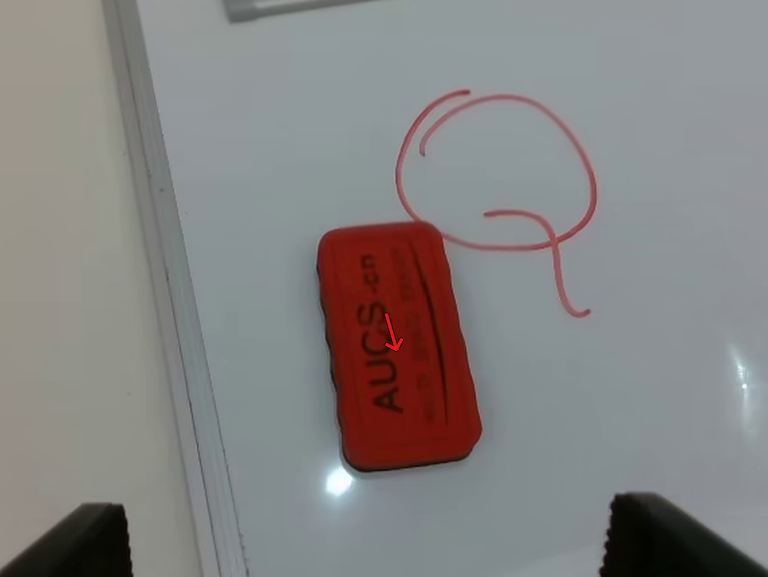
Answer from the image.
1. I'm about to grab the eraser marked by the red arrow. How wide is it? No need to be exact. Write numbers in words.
six centimetres
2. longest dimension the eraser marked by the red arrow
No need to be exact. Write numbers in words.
eleven centimetres
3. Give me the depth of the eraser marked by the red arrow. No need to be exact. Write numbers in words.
thirty-five centimetres
